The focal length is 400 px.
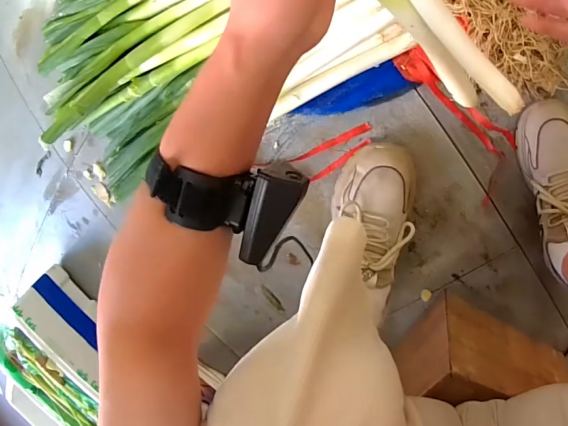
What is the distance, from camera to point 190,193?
248mm

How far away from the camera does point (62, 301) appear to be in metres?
0.82

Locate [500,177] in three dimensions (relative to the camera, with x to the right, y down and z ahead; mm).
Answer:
(303, -54, 512)

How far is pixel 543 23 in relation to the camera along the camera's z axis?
229 mm

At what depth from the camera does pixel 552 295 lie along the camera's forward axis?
1.867 feet

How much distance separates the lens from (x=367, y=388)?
0.27 meters

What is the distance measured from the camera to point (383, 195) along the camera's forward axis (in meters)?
0.52

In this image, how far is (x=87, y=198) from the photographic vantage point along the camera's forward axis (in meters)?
0.78

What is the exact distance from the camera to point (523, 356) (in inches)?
21.24

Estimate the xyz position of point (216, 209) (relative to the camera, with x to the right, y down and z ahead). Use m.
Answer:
(-0.044, -0.002, 0.259)

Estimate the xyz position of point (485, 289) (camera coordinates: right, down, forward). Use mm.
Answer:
(324, 126, 589)

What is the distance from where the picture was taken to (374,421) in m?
0.24

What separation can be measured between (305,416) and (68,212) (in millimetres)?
790

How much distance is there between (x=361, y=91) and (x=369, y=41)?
72mm
